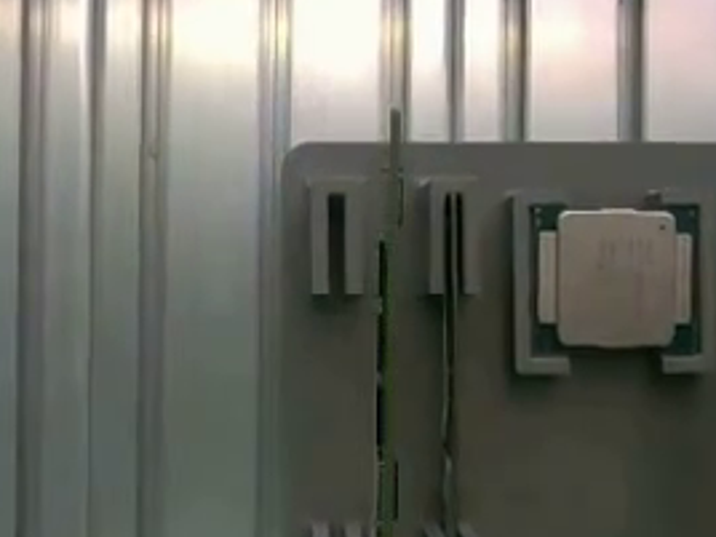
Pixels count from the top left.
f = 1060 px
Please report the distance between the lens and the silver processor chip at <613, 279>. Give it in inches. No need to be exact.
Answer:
13 inches
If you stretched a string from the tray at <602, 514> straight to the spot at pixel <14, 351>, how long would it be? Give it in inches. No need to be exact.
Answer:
8 inches
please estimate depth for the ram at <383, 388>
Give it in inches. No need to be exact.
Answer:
13 inches
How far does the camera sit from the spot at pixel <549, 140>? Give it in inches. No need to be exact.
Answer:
14 inches
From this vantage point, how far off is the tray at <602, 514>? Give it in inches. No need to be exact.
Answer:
14 inches
